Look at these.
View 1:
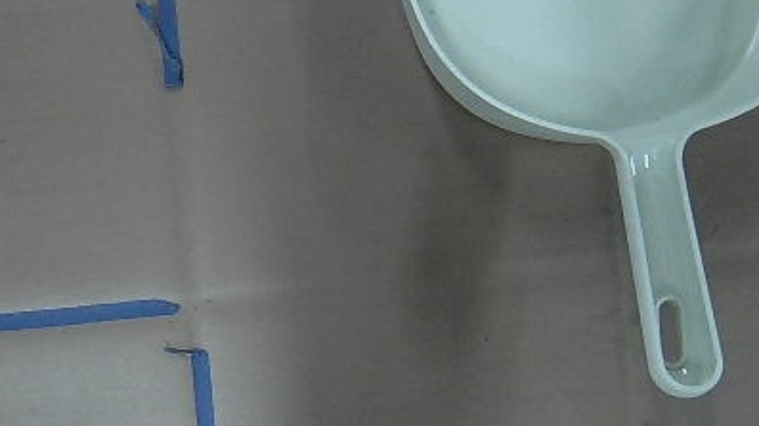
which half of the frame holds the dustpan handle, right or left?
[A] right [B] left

A

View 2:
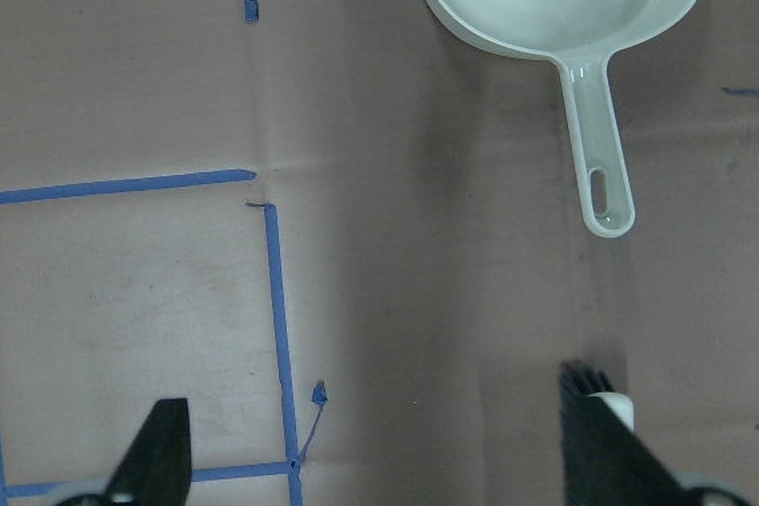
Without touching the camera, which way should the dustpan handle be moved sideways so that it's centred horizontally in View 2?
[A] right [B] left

B

